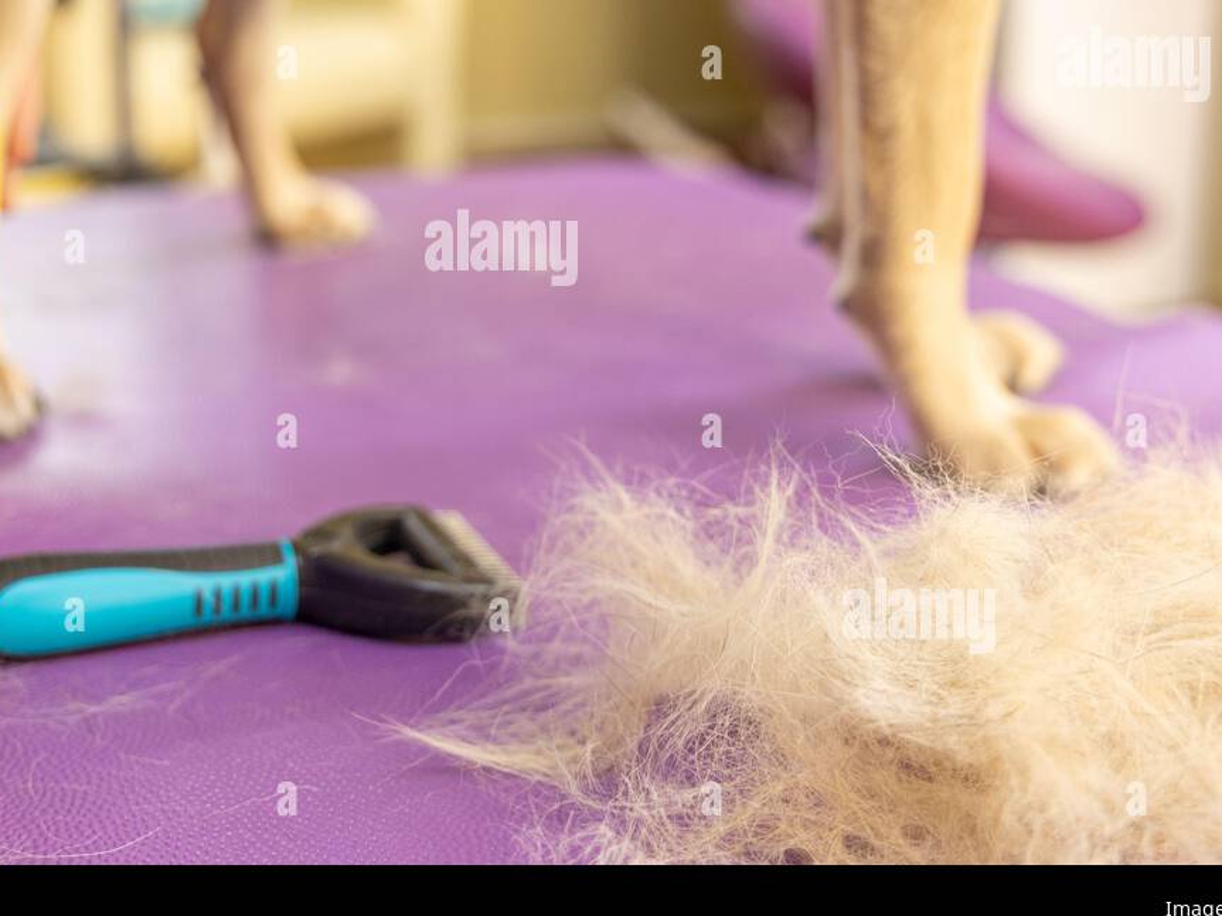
In this image, the depth of the blue rubber handle at 130,606 is roughly seventy-six centimetres.
Weighing the surface at 632,779 against the surface at 13,53 for camera distance, the nearer is the surface at 632,779.
The camera sees the black grooming tool head at a depth of seventy-seven centimetres.
From the look of it, the surface at 223,595 is seventy-seven centimetres from the camera.
Looking through the camera, the surface at 147,598 is about seventy-six centimetres away.
